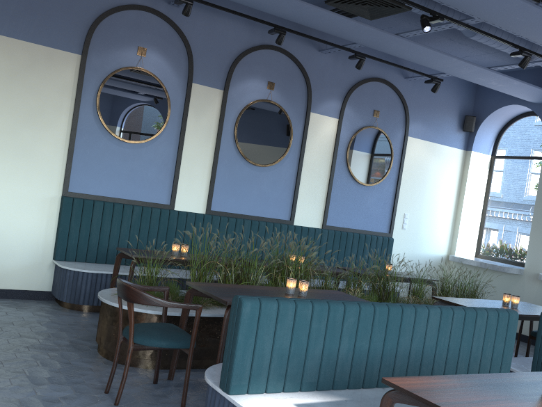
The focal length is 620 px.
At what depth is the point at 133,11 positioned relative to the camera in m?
6.98

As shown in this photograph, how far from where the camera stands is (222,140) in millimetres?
7665

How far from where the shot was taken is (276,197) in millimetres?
8132

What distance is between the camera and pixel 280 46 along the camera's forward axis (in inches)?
314

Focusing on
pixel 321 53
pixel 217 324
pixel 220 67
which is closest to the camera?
pixel 217 324

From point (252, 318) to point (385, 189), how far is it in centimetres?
627

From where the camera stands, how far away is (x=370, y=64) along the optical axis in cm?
873

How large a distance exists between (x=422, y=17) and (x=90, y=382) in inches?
173

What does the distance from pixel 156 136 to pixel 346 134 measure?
2.77m

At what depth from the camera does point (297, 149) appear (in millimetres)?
8228

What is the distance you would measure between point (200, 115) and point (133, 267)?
2.43 m

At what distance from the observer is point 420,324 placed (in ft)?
12.3

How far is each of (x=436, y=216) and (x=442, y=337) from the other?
6.04 meters

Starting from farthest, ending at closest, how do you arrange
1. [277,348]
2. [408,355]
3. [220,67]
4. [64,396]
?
[220,67] > [64,396] > [408,355] > [277,348]

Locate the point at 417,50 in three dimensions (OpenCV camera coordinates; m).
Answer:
(1.70, -1.78, 7.21)

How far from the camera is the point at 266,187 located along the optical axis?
8044mm

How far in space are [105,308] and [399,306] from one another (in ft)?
8.17

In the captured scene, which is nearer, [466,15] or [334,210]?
[466,15]

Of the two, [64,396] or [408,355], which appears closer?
[408,355]

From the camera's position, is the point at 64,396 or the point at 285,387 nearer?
the point at 285,387

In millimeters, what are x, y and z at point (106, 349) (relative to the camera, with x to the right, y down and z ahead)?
(-1301, 1159, 4887)

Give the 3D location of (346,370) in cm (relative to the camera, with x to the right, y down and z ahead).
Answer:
(43, 95, 347)

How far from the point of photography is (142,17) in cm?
703
